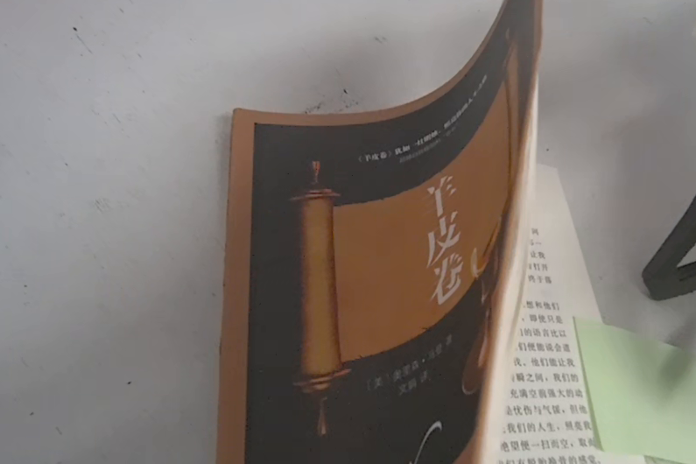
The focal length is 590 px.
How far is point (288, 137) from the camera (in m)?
0.24
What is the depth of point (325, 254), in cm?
21.1
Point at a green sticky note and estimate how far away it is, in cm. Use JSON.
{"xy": [648, 397], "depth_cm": 24.0}
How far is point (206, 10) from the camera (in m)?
0.27
